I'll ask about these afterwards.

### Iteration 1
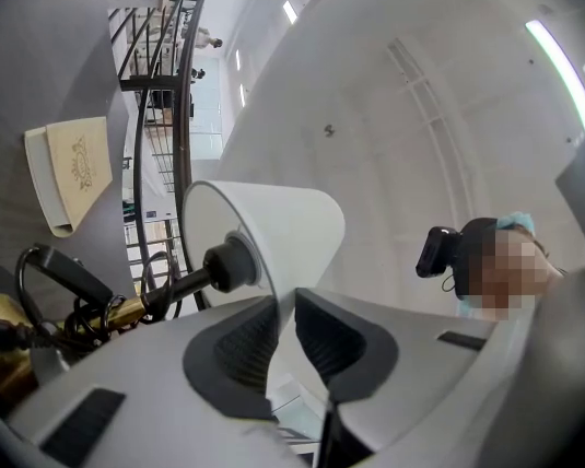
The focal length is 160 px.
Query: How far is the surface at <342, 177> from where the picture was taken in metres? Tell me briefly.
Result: Depth: 2.73 meters.
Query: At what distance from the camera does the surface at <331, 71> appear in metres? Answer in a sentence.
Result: I'd say 1.82 meters.

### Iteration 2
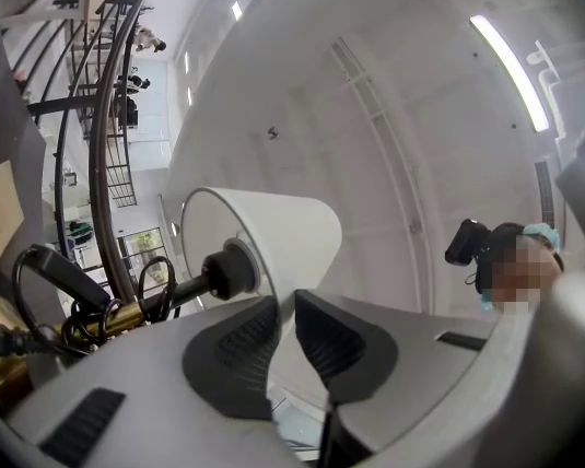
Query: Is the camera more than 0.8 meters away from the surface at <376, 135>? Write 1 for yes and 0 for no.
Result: 1
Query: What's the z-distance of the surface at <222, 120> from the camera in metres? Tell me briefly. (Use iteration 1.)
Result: Maybe 4.01 meters.
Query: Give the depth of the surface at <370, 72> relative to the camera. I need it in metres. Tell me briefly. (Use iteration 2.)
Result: Close to 1.31 meters.
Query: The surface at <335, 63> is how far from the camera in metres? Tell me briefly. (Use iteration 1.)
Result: Close to 1.66 meters.
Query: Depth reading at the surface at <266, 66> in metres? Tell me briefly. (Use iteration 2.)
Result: Somewhere near 1.58 meters.
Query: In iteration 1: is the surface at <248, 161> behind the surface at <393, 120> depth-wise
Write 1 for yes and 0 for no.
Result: 1
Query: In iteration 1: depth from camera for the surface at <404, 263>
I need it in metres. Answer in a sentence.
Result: I'd say 2.16 meters.
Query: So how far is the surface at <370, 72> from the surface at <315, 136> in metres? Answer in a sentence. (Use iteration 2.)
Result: That's roughly 1.17 meters.
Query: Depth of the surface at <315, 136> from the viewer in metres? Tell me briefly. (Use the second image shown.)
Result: Maybe 2.22 meters.
